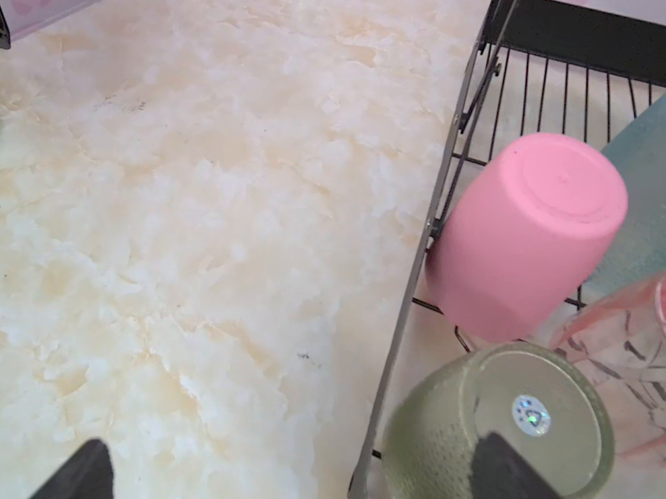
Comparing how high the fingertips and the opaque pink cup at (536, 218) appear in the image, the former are lower.
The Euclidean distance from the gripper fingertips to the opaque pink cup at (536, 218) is 164 millimeters.
